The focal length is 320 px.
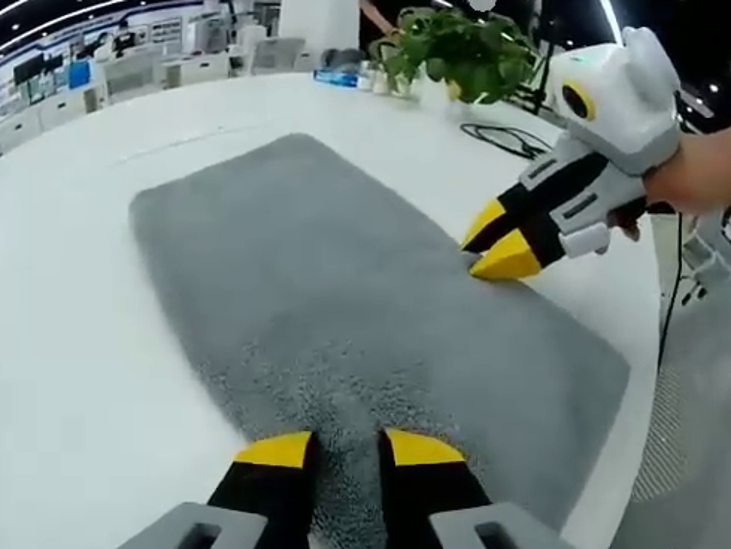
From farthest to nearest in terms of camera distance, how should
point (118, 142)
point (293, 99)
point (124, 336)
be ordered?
point (293, 99) > point (118, 142) > point (124, 336)

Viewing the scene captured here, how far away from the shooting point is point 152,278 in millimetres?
172

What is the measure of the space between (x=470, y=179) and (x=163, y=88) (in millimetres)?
2591

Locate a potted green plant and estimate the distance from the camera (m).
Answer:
[469,54], 0.534 m

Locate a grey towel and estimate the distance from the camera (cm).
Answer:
(342,300), 17.0 cm

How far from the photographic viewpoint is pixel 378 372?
141 mm

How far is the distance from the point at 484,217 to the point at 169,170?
0.322 meters

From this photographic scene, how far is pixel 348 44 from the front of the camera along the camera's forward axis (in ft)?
8.554

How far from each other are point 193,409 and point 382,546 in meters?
0.101

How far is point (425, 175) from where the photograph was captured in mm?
357

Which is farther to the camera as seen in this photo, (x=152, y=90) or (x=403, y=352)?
(x=152, y=90)

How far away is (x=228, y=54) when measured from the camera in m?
1.980

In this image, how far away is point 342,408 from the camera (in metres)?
0.126

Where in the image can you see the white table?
[29,315]

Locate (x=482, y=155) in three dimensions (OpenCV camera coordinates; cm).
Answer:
(19.4, -19.9, 47.8)

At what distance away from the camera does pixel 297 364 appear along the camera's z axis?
13.8 cm

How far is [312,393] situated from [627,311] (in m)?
0.307

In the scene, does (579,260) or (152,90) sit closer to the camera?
(579,260)

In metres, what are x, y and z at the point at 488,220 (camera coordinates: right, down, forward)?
(0.090, -0.040, 0.218)

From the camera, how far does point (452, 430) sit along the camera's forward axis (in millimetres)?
123
